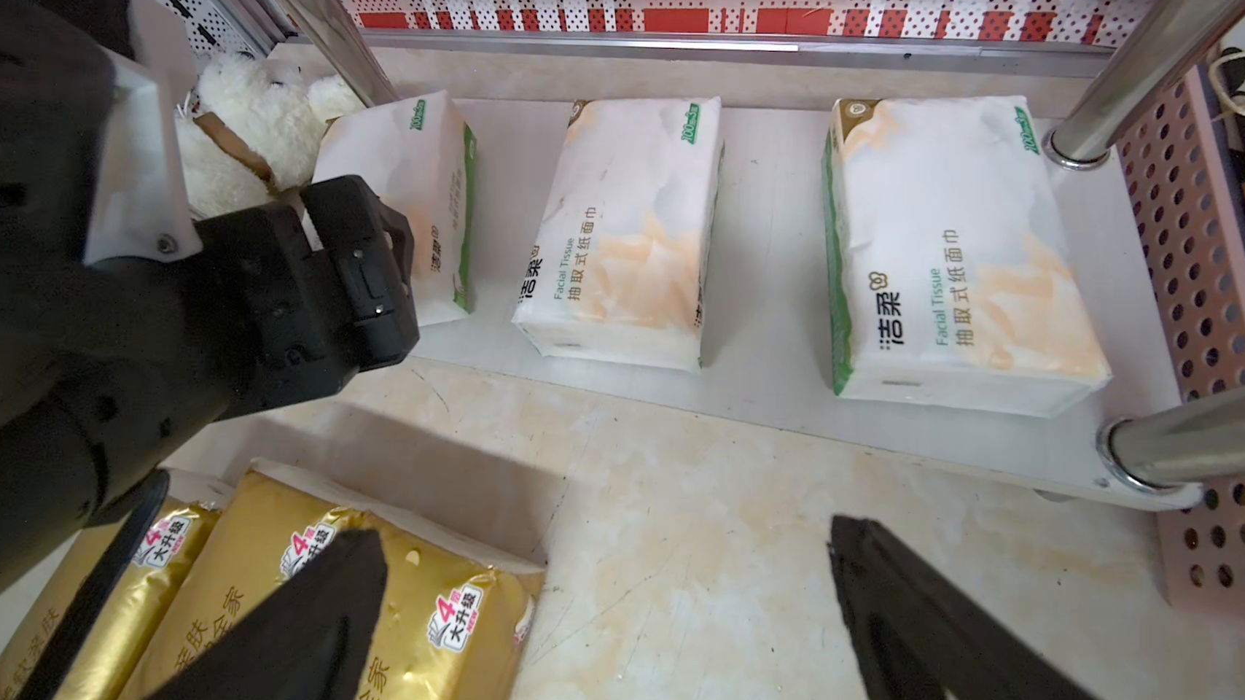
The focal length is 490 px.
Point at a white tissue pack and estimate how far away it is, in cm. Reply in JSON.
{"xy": [961, 321], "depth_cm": 19.3}
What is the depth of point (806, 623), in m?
0.26
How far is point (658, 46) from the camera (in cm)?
51.7
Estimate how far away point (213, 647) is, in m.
0.07
